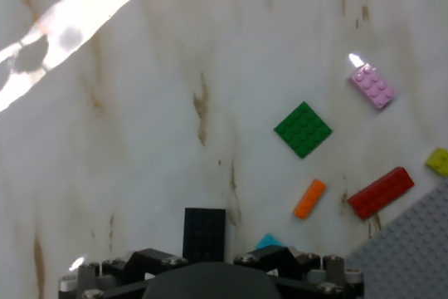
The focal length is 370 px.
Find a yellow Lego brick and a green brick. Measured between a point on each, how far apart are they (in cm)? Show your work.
Yellow Lego brick: at (442, 162), depth ~ 28.3 cm
Green brick: at (302, 129), depth ~ 28.8 cm
Difference across the image ~ 10.7 cm
Depth difference = 28.8 - 28.3 = 0.5 cm
Total distance = sqrt(difference across the image**2 + depth difference**2) = sqrt(10.7**2 + 0.5**2) = 10.7 cm
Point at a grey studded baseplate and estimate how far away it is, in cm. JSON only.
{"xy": [418, 261], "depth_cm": 29.1}
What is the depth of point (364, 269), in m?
0.294
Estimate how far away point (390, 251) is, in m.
0.293
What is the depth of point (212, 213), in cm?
28.8
